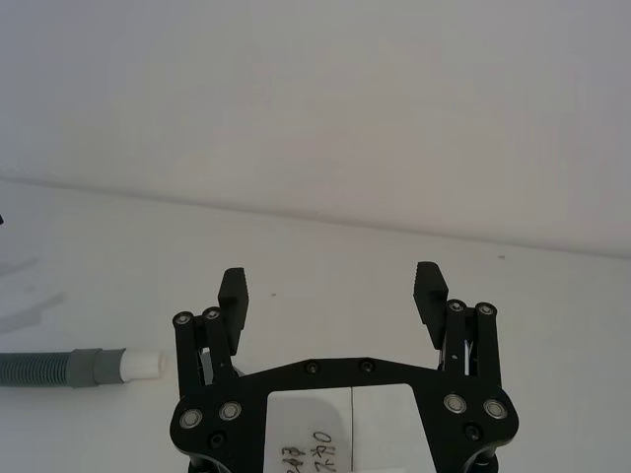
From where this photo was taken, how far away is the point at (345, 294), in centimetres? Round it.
38 cm
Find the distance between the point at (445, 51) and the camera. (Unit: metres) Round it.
0.35 m
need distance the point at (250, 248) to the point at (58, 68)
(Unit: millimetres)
291 mm
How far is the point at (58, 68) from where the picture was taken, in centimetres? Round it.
42 cm
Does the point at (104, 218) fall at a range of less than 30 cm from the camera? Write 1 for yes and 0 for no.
0
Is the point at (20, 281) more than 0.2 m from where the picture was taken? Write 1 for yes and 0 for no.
1
